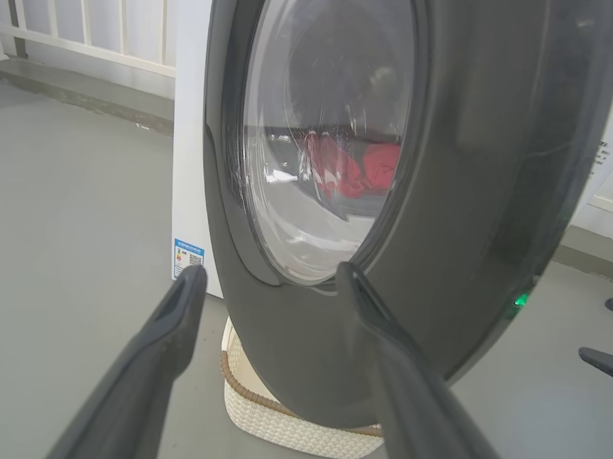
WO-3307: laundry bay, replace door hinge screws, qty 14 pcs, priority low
**Question:** Which is nearest the camera out of the point at (35, 71) and the point at (140, 231)?
**Answer:** The point at (140, 231).

**Question:** Which of these two is further from the camera: the white railing seen at (80, 23), the point at (585, 418)?
**Answer:** The white railing seen at (80, 23).

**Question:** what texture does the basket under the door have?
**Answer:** It has a woven, braided texture.

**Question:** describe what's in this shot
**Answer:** A gripper points at a front-loading washing machine with red fabric visible through its round door, with a woven basket below on a grey floor.

**Question:** Using depth, how far is the point at (35, 71) from the white railing seen at (80, 23)? Report lengths in cm.
**Answer:** 32.5 centimetres.

**Question:** Is the distance from the camera to the point at (67, 182) smaller than the distance from the camera to the point at (296, 452)? Return a boolean.
**Answer:** False

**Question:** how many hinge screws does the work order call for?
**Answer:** 14 pcs

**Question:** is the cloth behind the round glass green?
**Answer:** No, it's red.

